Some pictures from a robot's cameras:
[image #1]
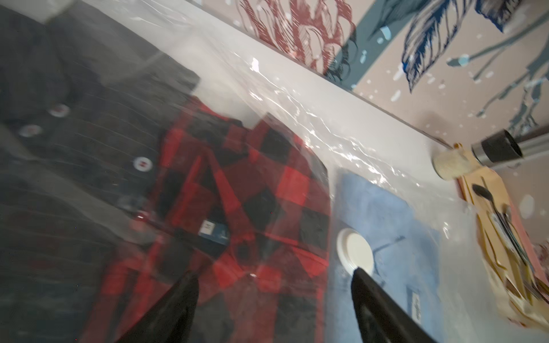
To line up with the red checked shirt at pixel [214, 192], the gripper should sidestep left.
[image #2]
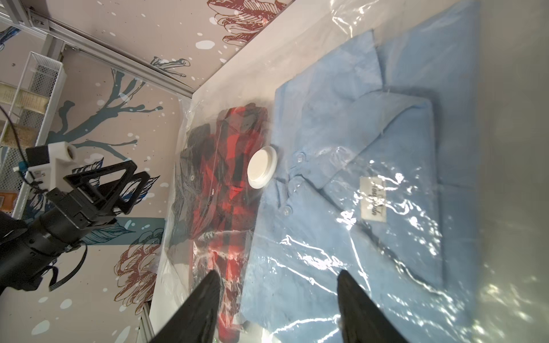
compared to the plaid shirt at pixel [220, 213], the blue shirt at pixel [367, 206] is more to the right in this shot.
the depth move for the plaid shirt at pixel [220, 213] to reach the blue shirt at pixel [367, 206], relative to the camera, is closer
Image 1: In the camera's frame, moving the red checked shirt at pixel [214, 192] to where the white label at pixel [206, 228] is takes 2 millimetres left, 28 millimetres down and 16 millimetres back.
